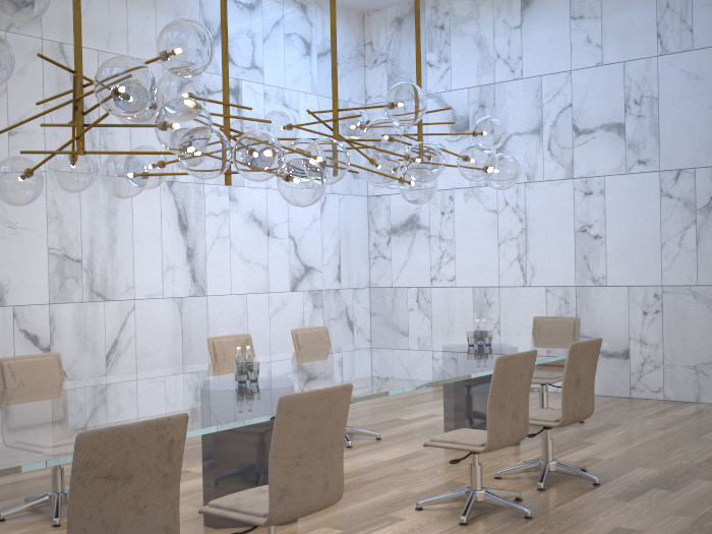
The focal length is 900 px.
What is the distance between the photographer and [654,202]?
32.7ft

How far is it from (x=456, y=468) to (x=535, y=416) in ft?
2.74

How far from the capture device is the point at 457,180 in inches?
453

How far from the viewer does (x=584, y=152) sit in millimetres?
10448

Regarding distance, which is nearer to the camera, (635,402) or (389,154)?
(389,154)

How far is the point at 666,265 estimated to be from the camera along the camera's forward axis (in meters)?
9.88

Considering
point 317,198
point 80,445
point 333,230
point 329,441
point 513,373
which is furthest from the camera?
point 333,230

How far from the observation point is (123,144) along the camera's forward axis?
9171mm

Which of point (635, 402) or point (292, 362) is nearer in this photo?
point (292, 362)

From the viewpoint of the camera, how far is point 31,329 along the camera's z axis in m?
8.29

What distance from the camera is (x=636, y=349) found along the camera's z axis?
10.1 metres

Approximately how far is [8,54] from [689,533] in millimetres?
4413

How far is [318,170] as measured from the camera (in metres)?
5.02

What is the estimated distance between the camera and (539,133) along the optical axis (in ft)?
35.4

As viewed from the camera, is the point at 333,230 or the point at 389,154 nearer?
the point at 389,154

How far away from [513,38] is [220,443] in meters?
7.36

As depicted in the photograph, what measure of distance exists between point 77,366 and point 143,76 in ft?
17.3

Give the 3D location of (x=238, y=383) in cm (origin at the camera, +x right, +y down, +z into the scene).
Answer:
(-71, 71, 546)

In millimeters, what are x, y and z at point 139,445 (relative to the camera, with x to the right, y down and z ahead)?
(-772, 636, 3195)

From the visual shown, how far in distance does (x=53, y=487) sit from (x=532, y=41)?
770 cm

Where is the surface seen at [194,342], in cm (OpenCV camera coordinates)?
(-177, 83, 987)

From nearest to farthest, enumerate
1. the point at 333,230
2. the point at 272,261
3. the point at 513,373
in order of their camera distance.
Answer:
the point at 513,373 → the point at 272,261 → the point at 333,230

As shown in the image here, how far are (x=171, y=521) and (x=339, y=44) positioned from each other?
372 inches
